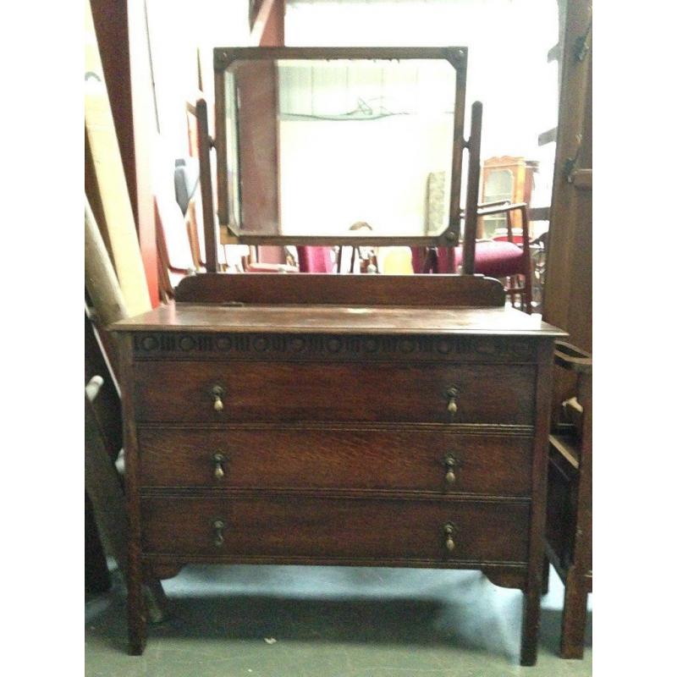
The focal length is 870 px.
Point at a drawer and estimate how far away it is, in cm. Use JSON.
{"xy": [334, 391], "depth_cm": 189.3}
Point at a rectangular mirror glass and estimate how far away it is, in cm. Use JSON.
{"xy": [340, 148], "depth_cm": 228.4}
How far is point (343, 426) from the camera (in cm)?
190.0
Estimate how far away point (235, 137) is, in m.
2.27
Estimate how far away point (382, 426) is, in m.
1.90
